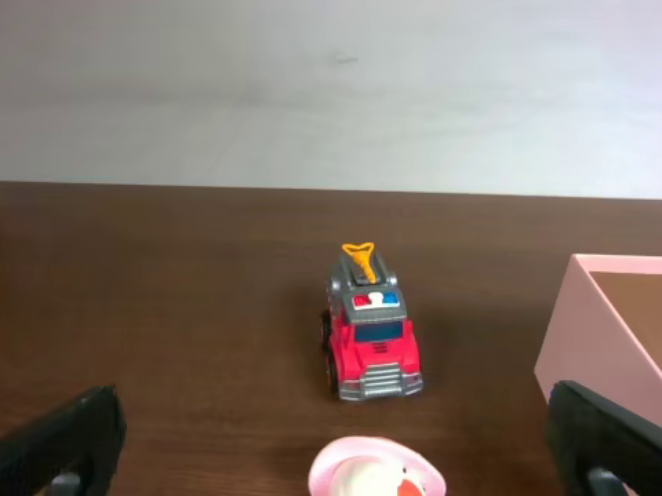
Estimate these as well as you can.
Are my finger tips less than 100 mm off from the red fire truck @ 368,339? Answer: no
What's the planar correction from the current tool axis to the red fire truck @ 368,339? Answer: right 21 mm, down 113 mm
